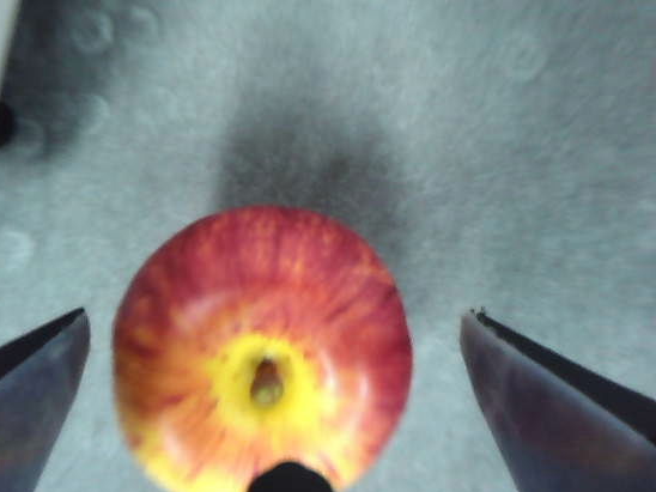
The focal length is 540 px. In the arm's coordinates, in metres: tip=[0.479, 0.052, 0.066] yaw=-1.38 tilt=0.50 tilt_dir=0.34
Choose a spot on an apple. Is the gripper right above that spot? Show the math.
Apple: pixel (263, 345)
Spot straight below the gripper: (281, 322)
Offset right in the image: about -0.002 m
Offset up in the image: about -0.004 m
Image right, in the arm's axes = (cos(yaw), sin(yaw)) = (cos(-1.38), sin(-1.38)) = (0.190, -0.982)
Image up, in the arm's axes = (-sin(yaw), cos(yaw)) = (0.982, 0.190)
Move = offset right * image right + offset up * image up = -0.002 * (0.190, -0.982) + (-0.004) * (0.982, 0.190) = (-0.004, 0.001) m
Goal = tip + move = (0.479, 0.052) + (-0.004, 0.001) = (0.475, 0.053) m
Length of the move = sqrt((-0.004)^2 + 0.001^2) = 0.004 m
Lined up (within 0.02 m)? 0.004 < 0.02, so yes
